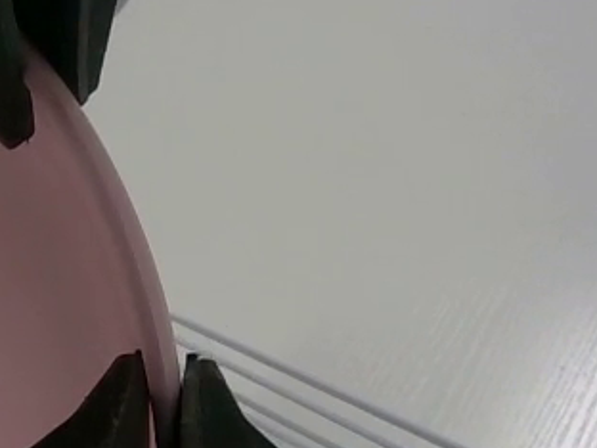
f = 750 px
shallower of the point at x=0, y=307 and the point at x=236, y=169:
point at x=0, y=307
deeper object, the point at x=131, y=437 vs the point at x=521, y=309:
point at x=521, y=309
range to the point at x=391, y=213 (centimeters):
47
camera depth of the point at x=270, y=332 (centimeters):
45
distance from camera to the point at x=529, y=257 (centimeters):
43
